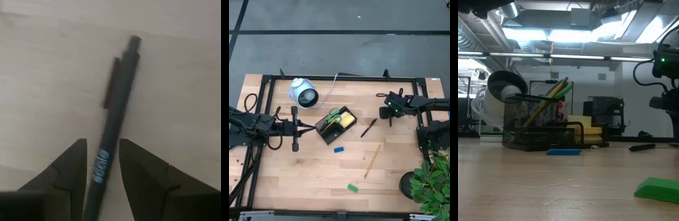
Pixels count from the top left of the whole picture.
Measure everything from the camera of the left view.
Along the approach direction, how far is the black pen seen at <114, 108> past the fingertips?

18 millimetres from the fingertips.

